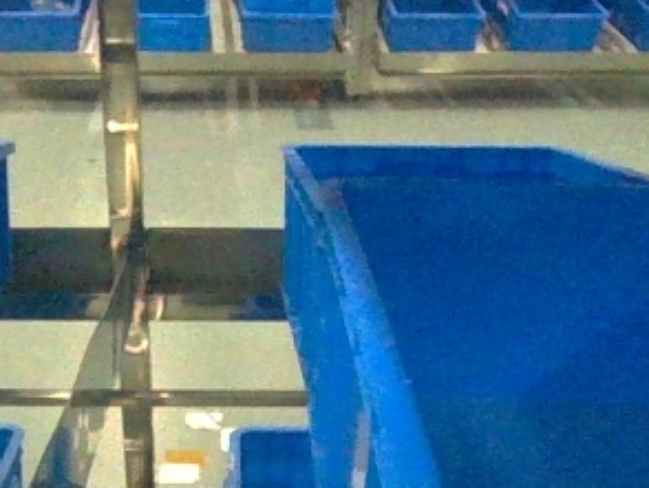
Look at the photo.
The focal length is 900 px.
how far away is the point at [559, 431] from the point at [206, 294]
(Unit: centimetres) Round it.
Roughly 50 centimetres.
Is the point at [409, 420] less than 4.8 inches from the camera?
No.
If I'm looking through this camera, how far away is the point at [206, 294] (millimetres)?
Roughly 1023 millimetres.
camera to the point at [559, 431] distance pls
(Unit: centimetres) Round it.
Roughly 62 centimetres.
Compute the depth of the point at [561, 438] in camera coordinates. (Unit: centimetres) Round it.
Roughly 62 centimetres.
